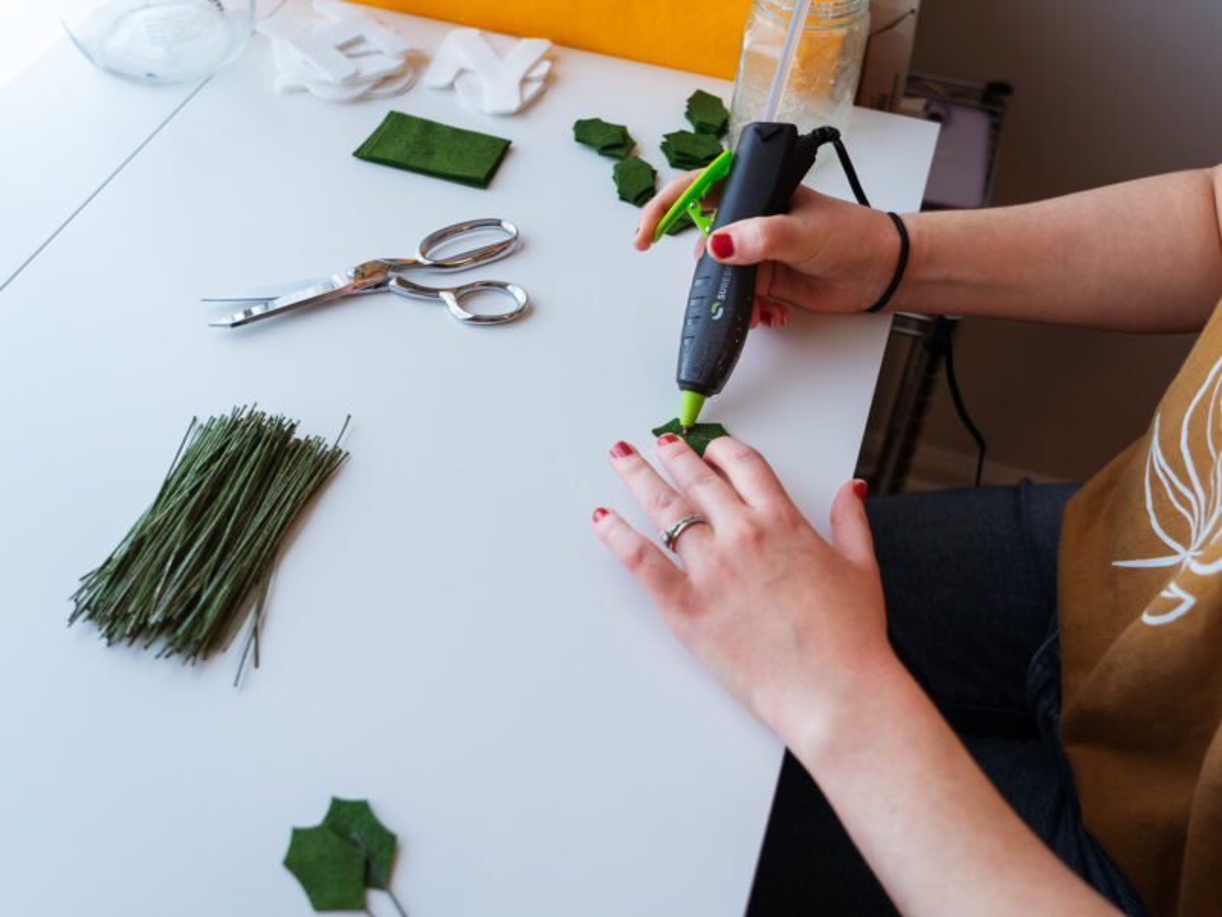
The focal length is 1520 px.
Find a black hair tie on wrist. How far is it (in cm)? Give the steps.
Location: (897, 266)
Opposite edges: (877, 311), (903, 222)
Size in pixels = √((903 - 877)² + (311 - 222)²) = 93 px
Actual size ≈ 5.4 cm
Depth = focal length × actual size / size in pixels = 1520 × 5.4 / 93 = 88.3 cm
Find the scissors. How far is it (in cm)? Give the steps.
Location: (396, 278)
Opposite edges: (206, 300), (515, 248)
Size in pixels = √((515 - 206)² + (300 - 248)²) = 313 px
Actual size ≈ 18.3 cm
Depth = focal length × actual size / size in pixels = 1520 × 18.3 / 313 = 88.9 cm
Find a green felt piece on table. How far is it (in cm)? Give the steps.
Location: (434, 150)
Opposite edges: (367, 139), (501, 159)
Size in pixels = √((501 - 367)² + (159 - 139)²) = 135 px
Actual size ≈ 8.7 cm
Depth = focal length × actual size / size in pixels = 1520 × 8.7 / 135 = 98.0 cm
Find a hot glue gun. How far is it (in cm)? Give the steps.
Location: (733, 283)
Opposite edges: (678, 417), (782, 124)
Size in pixels = √((782 - 678)² + (417 - 124)²) = 311 px
Actual size ≈ 17.5 cm
Depth = focal length × actual size / size in pixels = 1520 × 17.5 / 311 = 85.5 cm
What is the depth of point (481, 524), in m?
0.797
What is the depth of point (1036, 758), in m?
0.869
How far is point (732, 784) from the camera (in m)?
0.720
